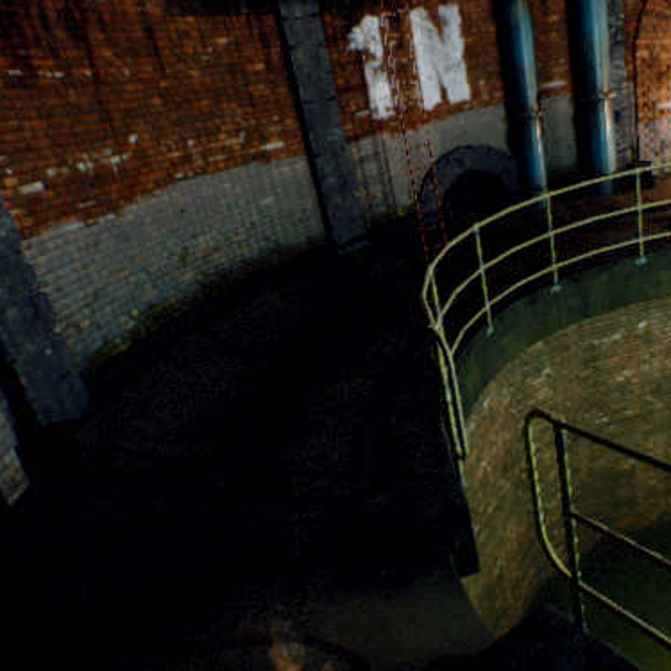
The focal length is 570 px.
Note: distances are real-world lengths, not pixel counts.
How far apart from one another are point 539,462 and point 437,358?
5458mm

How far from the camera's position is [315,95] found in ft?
28.1

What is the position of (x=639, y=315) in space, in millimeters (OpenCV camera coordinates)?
(4643, -309, 8223)

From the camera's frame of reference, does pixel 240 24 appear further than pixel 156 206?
Yes

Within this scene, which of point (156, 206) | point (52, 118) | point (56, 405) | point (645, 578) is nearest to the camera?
point (56, 405)

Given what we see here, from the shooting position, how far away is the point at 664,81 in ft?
31.6

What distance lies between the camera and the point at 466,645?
3552 mm

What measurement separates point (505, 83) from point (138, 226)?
700 centimetres

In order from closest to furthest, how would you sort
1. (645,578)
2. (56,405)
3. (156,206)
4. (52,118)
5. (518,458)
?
(56,405) → (52,118) → (156,206) → (518,458) → (645,578)

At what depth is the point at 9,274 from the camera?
4967 millimetres

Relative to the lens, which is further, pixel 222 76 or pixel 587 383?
pixel 587 383

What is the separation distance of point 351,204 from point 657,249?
15.4 ft

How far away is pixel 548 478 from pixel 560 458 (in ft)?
21.9

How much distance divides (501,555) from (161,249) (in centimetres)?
617

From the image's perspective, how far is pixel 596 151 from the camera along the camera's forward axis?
9.84 meters

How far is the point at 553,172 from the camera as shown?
10.5 metres

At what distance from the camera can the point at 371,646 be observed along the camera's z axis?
11.7ft

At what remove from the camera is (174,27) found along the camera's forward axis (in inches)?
282

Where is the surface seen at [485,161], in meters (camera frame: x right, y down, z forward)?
(2.81, -3.21, 10.10)

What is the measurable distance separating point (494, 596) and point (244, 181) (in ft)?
22.3

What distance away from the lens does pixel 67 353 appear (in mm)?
5514

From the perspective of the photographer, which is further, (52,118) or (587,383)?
(587,383)

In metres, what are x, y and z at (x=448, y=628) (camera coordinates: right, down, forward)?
(0.74, 1.83, 3.67)
